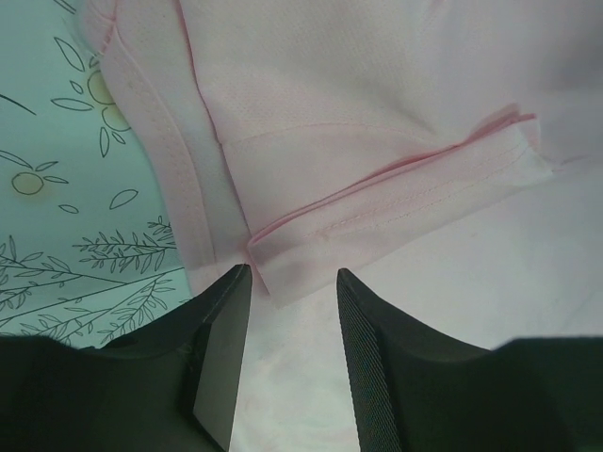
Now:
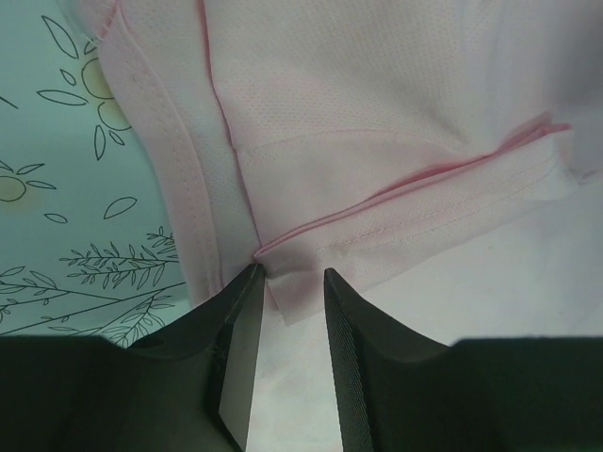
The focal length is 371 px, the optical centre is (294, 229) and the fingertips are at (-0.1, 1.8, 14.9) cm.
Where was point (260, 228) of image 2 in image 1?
[248, 217]
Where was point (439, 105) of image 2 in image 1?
[402, 99]
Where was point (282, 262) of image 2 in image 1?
[271, 250]
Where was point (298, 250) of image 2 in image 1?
[285, 238]
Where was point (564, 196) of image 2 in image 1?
[536, 182]
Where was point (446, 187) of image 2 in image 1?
[417, 175]
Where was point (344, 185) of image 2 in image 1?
[324, 175]
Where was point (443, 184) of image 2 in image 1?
[415, 172]
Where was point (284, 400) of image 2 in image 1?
[282, 383]
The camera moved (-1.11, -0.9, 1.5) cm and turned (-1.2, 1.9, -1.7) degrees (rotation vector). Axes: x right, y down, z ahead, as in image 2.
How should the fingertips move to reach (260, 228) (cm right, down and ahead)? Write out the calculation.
Same point in image 1: (248, 217)
Lens distortion: small
With the camera's turn undone = (248, 217) rotated by (1.2, -1.9, 1.7) degrees = (236, 208)
Parallax in x = 236 − 260 = -24 px
Pixels from centre = 236 − 294 = -58 px
Depth = (focal length × move right − pixels from centre × move ahead) / parallax = (371 × (-1.11) − (-58) × 1.5) / (-24) = (-411.81 − (-87)) / (-24) = -324.81 / (-24) = 13.5 cm
Right of the camera = (x − centre x) × depth / focal length = (260 − 294) × 13.5 / 371 = -1.2 cm
Down from the camera = (y − centre y) × depth / focal length = (228 − 229) × 13.5 / 371 = 0.0 cm
Offset = (right, down, depth) − fingertips = (-1.2, 0.0, 13.5) − (-0.1, 1.8, 14.9) = (-1.1, -1.8, -1.4) cm
Would closing now pinch that exact spot? no
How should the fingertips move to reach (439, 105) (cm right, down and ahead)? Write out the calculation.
Same point in image 1: (402, 99)
Lens distortion: small
With the camera's turn undone = (402, 99) rotated by (1.2, -1.9, 1.7) degrees = (393, 95)
Parallax in x = 393 − 439 = -46 px
Pixels from centre = 393 − 294 = 99 px
Depth = (focal length × move right − pixels from centre × move ahead) / parallax = (371 × (-1.11) − 99 × 1.5) / (-46) = (-411.81 − 148.5) / (-46) = -560.31 / (-46) = 12.2 cm
Right of the camera = (x − centre x) × depth / focal length = (439 − 294) × 12.2 / 371 = 4.8 cm
Down from the camera = (y − centre y) × depth / focal length = (105 − 229) × 12.2 / 371 = -4.1 cm
Offset = (right, down, depth) − fingertips = (4.8, -4.1, 12.2) − (-0.1, 1.8, 14.9) = (4.9, -5.9, -2.7) cm
Would closing now pinch that exact spot? no
